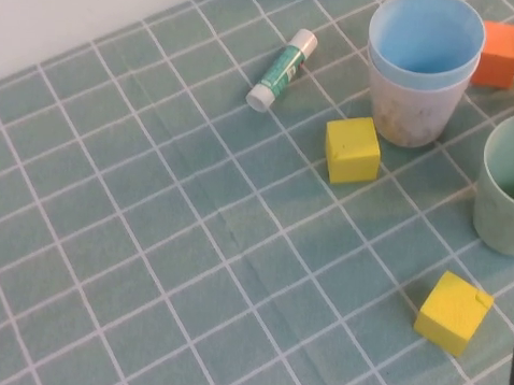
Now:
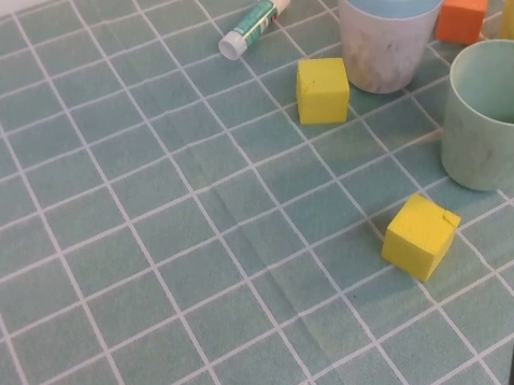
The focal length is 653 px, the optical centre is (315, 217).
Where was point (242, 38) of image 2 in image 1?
[269, 91]
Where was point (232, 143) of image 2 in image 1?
[263, 206]
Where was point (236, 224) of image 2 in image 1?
[268, 295]
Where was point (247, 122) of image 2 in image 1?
[277, 181]
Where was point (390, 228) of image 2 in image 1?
[423, 310]
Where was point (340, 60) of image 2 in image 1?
[370, 120]
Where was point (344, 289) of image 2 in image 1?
[377, 366]
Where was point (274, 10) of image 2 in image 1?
[301, 56]
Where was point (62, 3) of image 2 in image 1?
[88, 52]
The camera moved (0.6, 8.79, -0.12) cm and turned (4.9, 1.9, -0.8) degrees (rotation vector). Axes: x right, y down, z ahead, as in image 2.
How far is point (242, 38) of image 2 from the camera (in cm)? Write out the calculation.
In image 1: (269, 91)
Lens distortion: small
Without the rotation = (269, 91) rotated by (-4.9, -1.9, 0.8) degrees = (249, 147)
Shift in y = 147 − 38 = 109 px
Pixels from centre = 147 − 217 = -70 px
Depth = (focal length × move down − pixels from centre × move ahead) ÷ shift = (653 × 8.79 − (-70) × (-0.12)) ÷ 109 = (5739.87 − 8.4) ÷ 109 = 5731.47 ÷ 109 = 52.6 cm
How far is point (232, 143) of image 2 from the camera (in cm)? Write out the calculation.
In image 1: (263, 206)
Lens distortion: small
Without the rotation = (263, 206) rotated by (-4.9, -1.9, 0.8) degrees = (241, 261)
Shift in y = 261 − 143 = 118 px
Pixels from centre = 261 − 217 = 44 px
Depth = (focal length × move down − pixels from centre × move ahead) ÷ shift = (653 × 8.79 − 44 × (-0.12)) ÷ 118 = (5739.87 − (-5.28)) ÷ 118 = 5745.15 ÷ 118 = 48.7 cm
